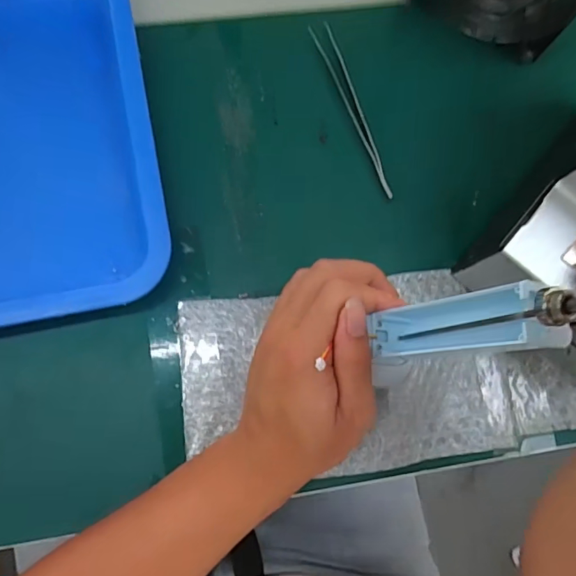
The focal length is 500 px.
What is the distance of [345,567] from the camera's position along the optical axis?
0.434m

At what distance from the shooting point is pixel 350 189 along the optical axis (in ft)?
1.183

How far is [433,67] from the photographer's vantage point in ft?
1.356

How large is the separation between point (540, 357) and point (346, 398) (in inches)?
6.78

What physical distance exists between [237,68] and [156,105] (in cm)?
6.7

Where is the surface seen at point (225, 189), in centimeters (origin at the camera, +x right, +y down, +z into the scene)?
(-4.4, -7.0, 35.3)

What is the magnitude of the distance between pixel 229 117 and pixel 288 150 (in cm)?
4.9

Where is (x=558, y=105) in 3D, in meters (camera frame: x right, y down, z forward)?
(0.215, -0.145, 0.397)

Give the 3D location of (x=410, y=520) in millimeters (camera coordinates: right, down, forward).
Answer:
(122, 232, 498)

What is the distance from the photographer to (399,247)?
35.5 centimetres

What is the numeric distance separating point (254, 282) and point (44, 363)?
0.482ft

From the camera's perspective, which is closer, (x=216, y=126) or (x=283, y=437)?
(x=283, y=437)

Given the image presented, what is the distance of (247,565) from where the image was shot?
40.9 centimetres

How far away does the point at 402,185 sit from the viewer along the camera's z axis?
0.363 m

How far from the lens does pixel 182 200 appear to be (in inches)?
13.77

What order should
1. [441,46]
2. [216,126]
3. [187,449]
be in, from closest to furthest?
[187,449] < [216,126] < [441,46]

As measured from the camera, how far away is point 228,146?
1.173 feet

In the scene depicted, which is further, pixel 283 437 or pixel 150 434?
pixel 150 434

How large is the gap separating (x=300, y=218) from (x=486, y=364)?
16.4cm

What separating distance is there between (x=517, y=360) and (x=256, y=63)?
0.931 ft

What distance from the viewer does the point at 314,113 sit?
0.369 metres

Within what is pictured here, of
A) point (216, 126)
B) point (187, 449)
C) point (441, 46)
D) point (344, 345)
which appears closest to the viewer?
point (344, 345)

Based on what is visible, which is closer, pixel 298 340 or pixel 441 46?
pixel 298 340
